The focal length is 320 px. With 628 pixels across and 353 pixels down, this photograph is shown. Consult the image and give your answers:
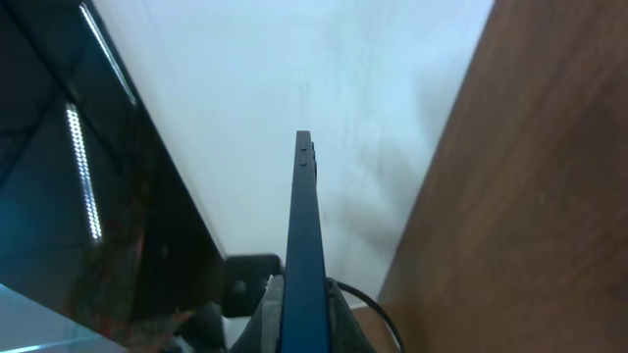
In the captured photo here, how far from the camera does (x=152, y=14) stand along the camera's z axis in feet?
0.948

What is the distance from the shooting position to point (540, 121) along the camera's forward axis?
295 millimetres

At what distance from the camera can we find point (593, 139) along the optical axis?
24.7 centimetres

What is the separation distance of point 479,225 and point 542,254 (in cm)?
9.9

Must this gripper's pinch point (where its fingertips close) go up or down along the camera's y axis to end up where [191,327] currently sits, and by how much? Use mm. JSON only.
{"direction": "down", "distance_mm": 96}

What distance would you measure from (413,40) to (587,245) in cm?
25.6

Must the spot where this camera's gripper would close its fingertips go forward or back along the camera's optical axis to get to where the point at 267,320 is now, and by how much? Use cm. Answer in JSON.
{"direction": "back", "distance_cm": 3.0}

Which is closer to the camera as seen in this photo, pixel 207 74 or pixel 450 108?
pixel 207 74

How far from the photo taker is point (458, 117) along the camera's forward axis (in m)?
0.424

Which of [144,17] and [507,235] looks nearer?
[144,17]

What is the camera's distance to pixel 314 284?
7.7 cm

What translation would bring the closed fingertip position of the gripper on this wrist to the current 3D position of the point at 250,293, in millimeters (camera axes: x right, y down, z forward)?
(-42, 48, 128)

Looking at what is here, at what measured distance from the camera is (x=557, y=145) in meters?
0.279

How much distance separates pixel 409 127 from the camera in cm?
45.4

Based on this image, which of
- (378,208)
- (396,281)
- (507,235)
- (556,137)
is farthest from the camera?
(396,281)

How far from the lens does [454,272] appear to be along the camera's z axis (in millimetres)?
490

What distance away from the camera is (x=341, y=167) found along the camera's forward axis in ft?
1.616

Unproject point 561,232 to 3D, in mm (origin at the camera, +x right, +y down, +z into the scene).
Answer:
(228, 52, 286)

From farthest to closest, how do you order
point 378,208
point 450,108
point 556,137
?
point 378,208, point 450,108, point 556,137

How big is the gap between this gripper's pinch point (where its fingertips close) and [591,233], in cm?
28.2

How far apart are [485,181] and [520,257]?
3.69 inches

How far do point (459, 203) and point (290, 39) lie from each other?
0.319m

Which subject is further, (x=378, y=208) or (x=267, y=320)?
(x=378, y=208)

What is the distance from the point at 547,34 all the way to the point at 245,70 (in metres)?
0.286

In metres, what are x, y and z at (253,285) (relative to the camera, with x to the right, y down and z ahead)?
(-0.041, 0.078, 0.224)

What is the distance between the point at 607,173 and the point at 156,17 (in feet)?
1.307

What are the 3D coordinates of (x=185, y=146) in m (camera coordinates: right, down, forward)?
(-0.162, -0.037, 0.411)
